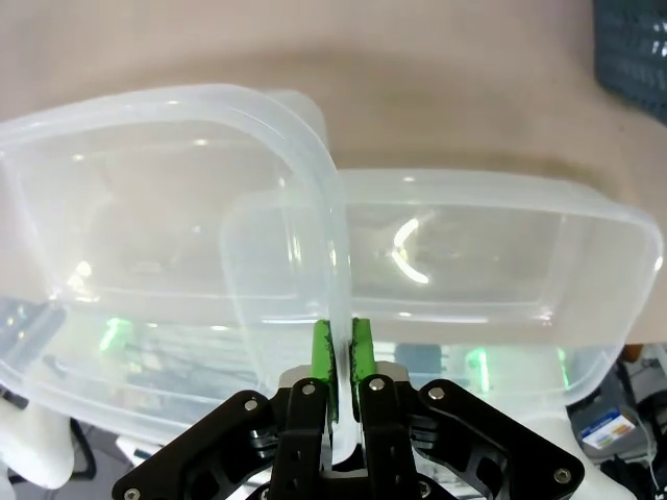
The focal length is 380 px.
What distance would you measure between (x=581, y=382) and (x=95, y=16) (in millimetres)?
585

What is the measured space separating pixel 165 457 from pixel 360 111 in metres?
0.273

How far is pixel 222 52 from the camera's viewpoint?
0.271m

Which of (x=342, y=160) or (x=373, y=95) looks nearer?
(x=373, y=95)

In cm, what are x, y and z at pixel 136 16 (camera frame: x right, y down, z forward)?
(-17.6, -21.6, 25.5)

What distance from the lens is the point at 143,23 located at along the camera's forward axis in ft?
0.849

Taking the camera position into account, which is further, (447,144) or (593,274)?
(593,274)

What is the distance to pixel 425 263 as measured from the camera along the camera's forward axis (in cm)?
35.4

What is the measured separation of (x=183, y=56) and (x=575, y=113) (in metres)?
0.333

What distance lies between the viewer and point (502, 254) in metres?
0.335

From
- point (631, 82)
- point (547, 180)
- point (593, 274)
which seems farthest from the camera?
point (593, 274)

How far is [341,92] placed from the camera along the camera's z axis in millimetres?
278

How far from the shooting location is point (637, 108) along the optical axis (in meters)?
0.234

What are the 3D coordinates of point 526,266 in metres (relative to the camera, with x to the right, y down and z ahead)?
(0.188, 0.008, 0.338)

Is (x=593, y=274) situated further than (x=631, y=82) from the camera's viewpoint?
Yes

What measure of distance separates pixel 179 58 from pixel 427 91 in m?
0.209

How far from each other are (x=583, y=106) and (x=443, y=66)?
0.125 metres

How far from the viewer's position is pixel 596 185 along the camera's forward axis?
281 millimetres

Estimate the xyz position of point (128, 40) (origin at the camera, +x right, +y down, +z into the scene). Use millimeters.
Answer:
(-187, -198, 268)

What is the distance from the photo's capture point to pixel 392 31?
24.6 centimetres

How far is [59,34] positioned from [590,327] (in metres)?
0.667

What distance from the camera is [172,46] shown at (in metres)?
0.270

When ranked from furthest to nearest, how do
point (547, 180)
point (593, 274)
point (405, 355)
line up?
point (405, 355) > point (593, 274) > point (547, 180)
